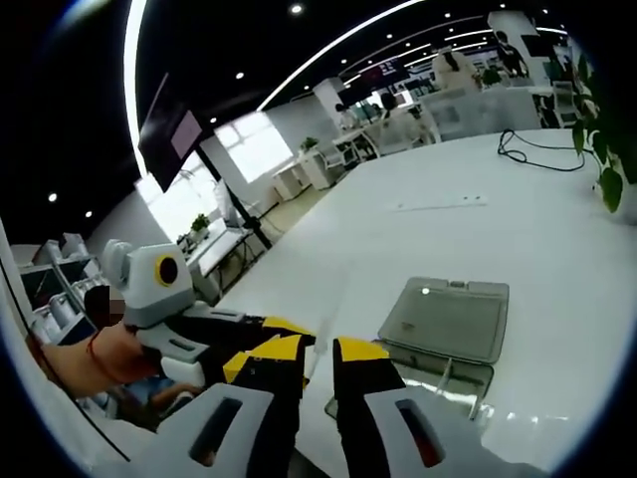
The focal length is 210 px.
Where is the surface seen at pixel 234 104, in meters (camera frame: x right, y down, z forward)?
(-2.024, -3.313, 3.912)

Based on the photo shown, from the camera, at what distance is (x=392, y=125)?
179.7 centimetres

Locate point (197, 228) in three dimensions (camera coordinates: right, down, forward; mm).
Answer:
(-1865, -225, 2834)

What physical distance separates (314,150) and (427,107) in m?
2.69

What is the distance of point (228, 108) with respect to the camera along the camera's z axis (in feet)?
12.82

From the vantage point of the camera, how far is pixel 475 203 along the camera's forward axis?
38.7cm

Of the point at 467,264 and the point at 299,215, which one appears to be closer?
the point at 467,264

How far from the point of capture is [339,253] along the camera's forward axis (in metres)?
0.54

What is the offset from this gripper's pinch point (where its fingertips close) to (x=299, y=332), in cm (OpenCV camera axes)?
(-2.1, 1.1, 3.5)

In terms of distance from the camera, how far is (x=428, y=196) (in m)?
0.52

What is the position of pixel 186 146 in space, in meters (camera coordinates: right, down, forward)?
(-0.508, -0.368, 0.626)

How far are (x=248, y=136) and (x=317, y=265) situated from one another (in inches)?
210.47

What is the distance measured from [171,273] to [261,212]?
514.0 cm

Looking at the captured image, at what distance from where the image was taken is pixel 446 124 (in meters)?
1.27

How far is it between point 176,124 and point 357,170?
936mm

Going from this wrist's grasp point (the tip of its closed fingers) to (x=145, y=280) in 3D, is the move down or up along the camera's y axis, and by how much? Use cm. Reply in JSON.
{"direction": "up", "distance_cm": 3.3}

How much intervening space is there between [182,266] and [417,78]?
243.37 inches

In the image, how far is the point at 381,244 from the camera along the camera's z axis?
0.47 m

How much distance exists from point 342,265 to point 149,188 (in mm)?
4999

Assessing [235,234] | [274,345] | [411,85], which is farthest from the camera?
[411,85]

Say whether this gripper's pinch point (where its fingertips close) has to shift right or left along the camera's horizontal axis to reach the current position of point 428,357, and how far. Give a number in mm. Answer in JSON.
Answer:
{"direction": "right", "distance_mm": 121}

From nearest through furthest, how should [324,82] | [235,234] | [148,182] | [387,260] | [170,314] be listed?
[170,314] → [387,260] → [235,234] → [148,182] → [324,82]

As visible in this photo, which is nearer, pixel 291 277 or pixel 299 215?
pixel 291 277

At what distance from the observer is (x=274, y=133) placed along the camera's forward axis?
5.10 m

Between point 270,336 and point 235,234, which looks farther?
point 235,234

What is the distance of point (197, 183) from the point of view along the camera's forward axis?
160.45 inches

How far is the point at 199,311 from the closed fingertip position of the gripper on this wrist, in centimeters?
12.9
